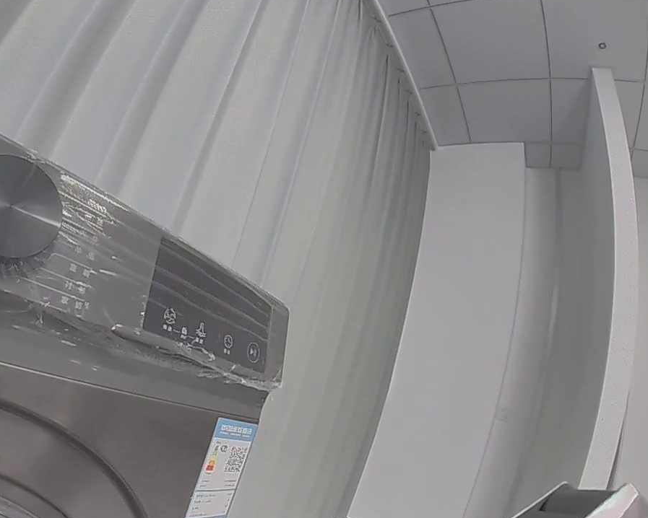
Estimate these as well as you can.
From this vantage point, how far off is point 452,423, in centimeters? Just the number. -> 229.2
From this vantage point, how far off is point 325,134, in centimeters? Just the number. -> 162.1
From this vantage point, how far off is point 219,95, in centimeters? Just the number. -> 107.2
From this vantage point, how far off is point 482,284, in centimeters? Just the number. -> 264.1
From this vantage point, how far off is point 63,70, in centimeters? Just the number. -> 63.4
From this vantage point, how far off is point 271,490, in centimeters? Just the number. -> 140.4
